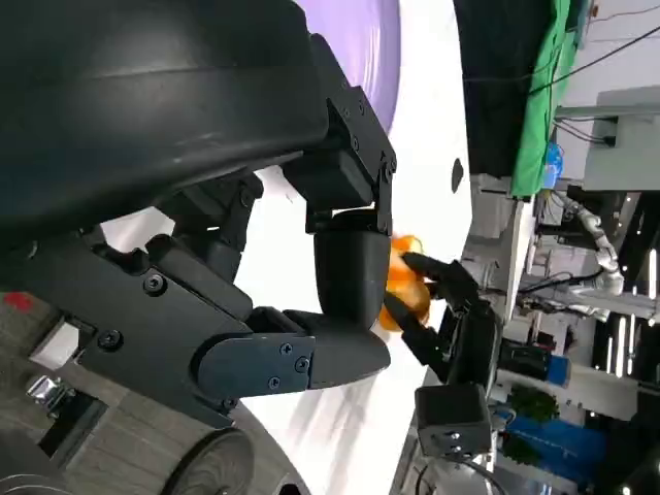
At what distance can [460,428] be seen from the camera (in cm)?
29.6

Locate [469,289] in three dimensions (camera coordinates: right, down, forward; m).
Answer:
(0.119, 0.036, 0.360)

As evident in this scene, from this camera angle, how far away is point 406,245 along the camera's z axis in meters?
0.404

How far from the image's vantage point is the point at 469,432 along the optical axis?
0.297 m

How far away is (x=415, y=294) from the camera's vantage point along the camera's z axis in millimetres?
379

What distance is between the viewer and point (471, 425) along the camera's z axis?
0.294 metres

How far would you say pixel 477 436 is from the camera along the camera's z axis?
0.298 metres

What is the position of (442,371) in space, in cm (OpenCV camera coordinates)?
(9.1, 10.5, 34.4)

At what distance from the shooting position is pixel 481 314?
13.65 inches

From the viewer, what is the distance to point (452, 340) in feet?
1.137

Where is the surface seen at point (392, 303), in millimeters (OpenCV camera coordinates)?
(51, 50, 368)

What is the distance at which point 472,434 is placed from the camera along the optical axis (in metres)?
0.297
